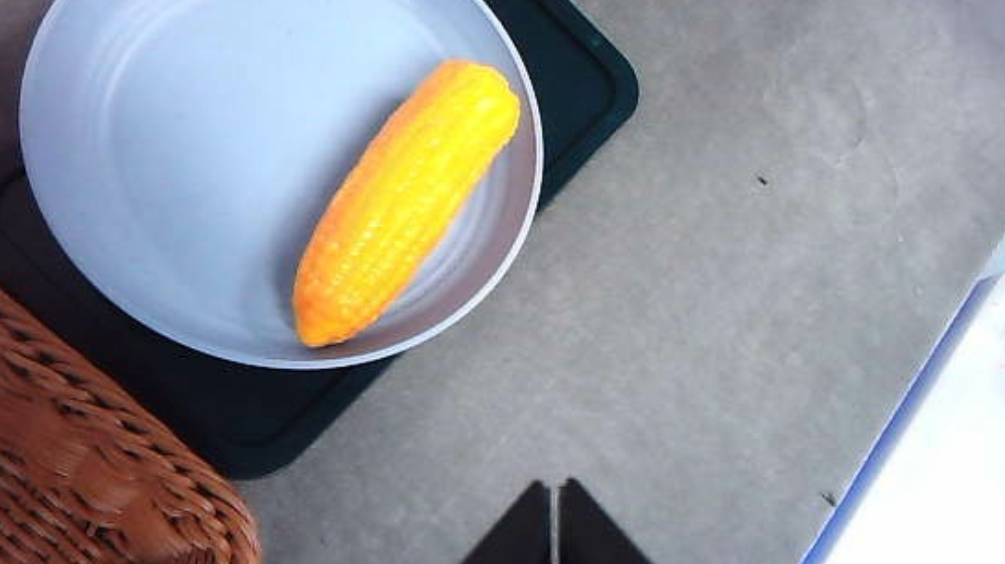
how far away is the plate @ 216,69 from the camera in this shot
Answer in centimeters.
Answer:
Roughly 36.4 centimeters from the viewpoint.
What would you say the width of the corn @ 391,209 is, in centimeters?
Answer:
About 4.3 centimeters, judging by the image.
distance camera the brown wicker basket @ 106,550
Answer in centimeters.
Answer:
About 30.2 centimeters from the camera.
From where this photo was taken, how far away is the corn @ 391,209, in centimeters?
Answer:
Around 32.5 centimeters.
